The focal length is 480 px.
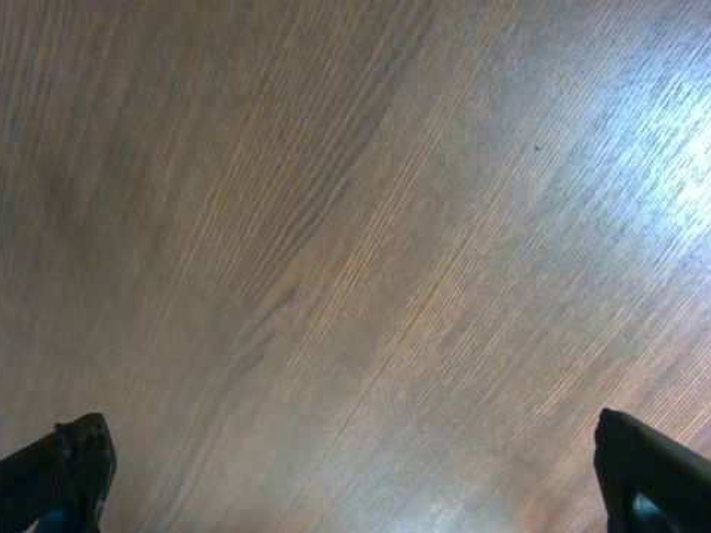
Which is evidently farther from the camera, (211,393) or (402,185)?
(211,393)

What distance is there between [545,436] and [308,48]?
0.29 m

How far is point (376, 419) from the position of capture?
333 mm

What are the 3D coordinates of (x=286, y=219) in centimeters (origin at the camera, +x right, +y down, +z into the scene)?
(-4.1, -2.8, 28.4)

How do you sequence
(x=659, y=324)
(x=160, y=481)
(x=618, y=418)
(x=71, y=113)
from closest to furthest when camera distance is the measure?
(x=618, y=418), (x=71, y=113), (x=659, y=324), (x=160, y=481)

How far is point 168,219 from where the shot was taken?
11.19 inches

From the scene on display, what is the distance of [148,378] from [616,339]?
309 millimetres

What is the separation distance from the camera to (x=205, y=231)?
286 mm

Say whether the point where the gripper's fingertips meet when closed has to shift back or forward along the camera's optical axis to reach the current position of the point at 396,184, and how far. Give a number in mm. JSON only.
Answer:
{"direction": "forward", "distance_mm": 180}

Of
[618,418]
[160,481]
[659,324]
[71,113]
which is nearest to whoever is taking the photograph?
[618,418]

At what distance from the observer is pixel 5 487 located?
69mm

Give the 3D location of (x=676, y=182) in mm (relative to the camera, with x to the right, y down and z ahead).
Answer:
(180, -47, 273)

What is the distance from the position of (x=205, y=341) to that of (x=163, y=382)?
0.152 ft

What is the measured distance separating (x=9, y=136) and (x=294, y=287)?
18.6 cm

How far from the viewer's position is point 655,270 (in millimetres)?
292

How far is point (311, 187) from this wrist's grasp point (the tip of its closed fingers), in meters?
0.20

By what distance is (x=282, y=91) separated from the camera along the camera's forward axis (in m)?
0.26

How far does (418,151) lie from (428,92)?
32 mm

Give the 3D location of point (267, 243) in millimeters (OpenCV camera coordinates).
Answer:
(-53, -14, 289)

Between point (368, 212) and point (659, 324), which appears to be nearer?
point (368, 212)

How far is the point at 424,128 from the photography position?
264 millimetres

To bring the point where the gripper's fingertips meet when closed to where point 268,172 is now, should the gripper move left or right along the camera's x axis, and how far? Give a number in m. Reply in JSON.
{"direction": "left", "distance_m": 0.047}

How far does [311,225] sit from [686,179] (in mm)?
213

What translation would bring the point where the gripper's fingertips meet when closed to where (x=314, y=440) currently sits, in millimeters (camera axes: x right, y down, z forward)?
(-26, 89, 245)

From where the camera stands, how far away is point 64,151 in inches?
10.66

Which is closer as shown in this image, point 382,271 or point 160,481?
point 382,271

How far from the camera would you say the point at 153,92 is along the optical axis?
25.9 cm
